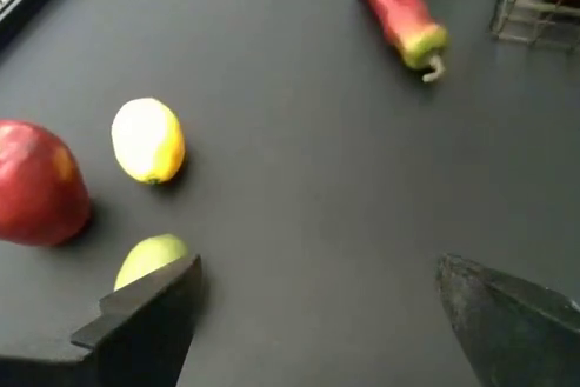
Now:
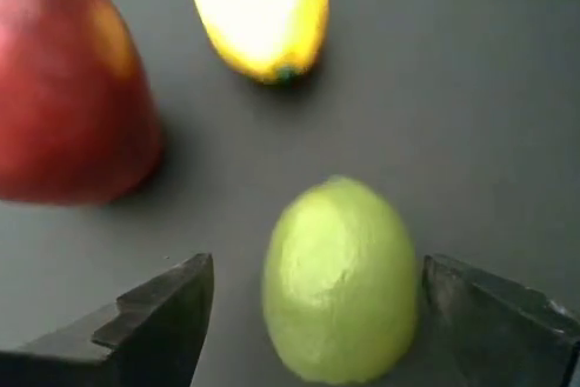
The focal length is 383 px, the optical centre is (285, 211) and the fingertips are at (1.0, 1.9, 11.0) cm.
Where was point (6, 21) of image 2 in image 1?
[13, 159]
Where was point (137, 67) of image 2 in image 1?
[76, 176]
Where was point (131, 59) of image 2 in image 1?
[72, 173]
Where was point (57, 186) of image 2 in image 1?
[27, 232]
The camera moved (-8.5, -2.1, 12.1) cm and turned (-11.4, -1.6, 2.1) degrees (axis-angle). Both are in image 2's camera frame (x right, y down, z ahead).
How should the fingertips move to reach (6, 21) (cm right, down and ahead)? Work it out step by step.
Match in image 1: (13, 159)
Lens distortion: small
Corrected for the turn = (13, 159) rotated by (11.4, 1.6, -2.1) degrees = (14, 90)
Disparity in y = 90 - 21 = 69 px
Pixels from centre = 90 - 211 = -121 px
Depth = (focal length * move down - pixels from centre * move ahead) / disparity = (383 * (-2.1) - (-121) * 12.1) / 69 = (-804.3 - (-1464.1)) / 69 = 659.8 / 69 = 9.6 cm
Right of the camera = (x - centre x) * depth / focal length = (6 - 285) * 9.6 / 383 = -7.0 cm
Down from the camera = (y - centre y) * depth / focal length = (21 - 211) * 9.6 / 383 = -4.8 cm
From the fingertips = (right, down, depth) - fingertips = (-7.0, -4.8, 9.6) - (1.0, 1.9, 11.0) = (-8.0, -6.7, -1.4) cm
Would closing now pinch that exact spot? no
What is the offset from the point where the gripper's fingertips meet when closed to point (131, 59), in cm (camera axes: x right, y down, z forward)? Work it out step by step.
Match in image 1: (72, 173)
Lens distortion: small
Corrected for the turn = (72, 173) rotated by (11.4, 1.6, -2.1) degrees = (75, 103)
Disparity in x = 75 - 131 = -56 px
Pixels from centre = 75 - 285 = -210 px
Depth = (focal length * move right - pixels from centre * move ahead) / disparity = (383 * (-8.5) - (-210) * 12.1) / (-56) = (-3255.5 - (-2541)) / (-56) = -714.5 / (-56) = 12.8 cm
Right of the camera = (x - centre x) * depth / focal length = (131 - 285) * 12.8 / 383 = -5.1 cm
Down from the camera = (y - centre y) * depth / focal length = (59 - 211) * 12.8 / 383 = -5.1 cm
From the fingertips = (right, down, depth) - fingertips = (-5.1, -5.1, 12.8) - (1.0, 1.9, 11.0) = (-6.1, -7.0, 1.8) cm
Would closing now pinch that exact spot? no
